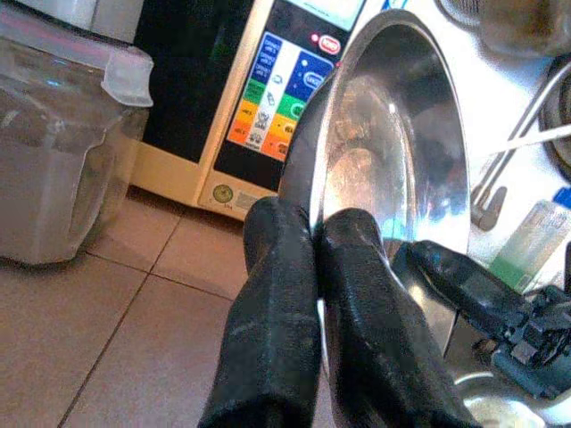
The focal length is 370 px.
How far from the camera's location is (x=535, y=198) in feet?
1.86

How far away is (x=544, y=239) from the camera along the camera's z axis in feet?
1.76

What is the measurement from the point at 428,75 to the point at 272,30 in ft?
0.51

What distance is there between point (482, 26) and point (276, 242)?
19.84 inches

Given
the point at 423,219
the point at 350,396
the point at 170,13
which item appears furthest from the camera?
the point at 170,13

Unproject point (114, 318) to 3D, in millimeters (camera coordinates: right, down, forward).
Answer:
(-104, 63, 216)

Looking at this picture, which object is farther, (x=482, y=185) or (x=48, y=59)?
(x=482, y=185)

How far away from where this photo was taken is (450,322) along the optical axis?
23.4 centimetres

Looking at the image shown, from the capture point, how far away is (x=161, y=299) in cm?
24.7

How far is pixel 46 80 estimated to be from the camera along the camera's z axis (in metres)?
0.18

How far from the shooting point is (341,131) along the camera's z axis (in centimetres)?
17.4

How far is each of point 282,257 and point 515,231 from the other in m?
0.62

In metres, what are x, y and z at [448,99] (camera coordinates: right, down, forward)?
(0.095, -0.068, 0.209)

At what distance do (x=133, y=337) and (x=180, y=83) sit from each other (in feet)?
0.68

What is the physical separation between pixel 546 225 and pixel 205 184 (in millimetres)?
508

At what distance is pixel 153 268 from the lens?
0.27 meters

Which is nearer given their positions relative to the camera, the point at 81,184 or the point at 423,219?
the point at 81,184

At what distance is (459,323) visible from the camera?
24.0cm

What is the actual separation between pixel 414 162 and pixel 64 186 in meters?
0.21

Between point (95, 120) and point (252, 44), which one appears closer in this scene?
point (95, 120)

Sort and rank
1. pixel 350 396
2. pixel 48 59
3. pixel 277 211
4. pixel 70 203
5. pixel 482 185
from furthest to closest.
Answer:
pixel 482 185 → pixel 70 203 → pixel 48 59 → pixel 277 211 → pixel 350 396

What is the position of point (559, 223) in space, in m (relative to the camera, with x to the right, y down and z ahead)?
(0.404, 0.013, 0.528)

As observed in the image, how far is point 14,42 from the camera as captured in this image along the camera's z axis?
0.555 feet
